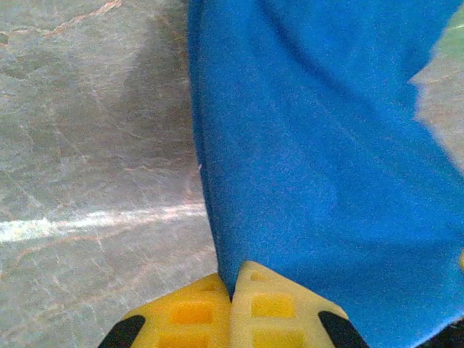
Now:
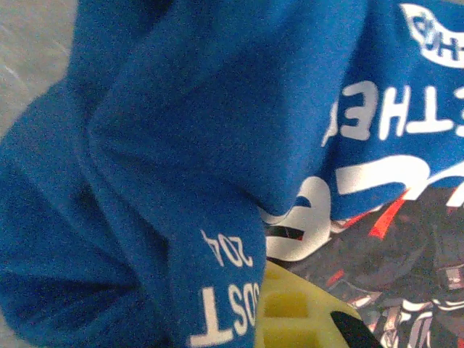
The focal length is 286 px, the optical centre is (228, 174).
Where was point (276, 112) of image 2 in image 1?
out of view
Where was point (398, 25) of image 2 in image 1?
out of view
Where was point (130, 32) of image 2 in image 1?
out of view
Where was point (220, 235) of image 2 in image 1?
out of view
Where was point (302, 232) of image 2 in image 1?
out of view
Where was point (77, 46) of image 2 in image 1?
out of view
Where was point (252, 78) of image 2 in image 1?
out of view
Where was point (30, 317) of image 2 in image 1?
out of view
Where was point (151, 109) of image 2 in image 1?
out of view
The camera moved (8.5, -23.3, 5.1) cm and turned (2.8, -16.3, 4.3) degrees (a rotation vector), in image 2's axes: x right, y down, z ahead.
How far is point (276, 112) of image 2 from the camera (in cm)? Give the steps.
Match in image 1: out of view, so can't triangulate
Depth by eye ~ 7.3 cm
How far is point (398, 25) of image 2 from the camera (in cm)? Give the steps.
Match in image 1: out of view, so can't triangulate
Depth by eye ~ 7.8 cm
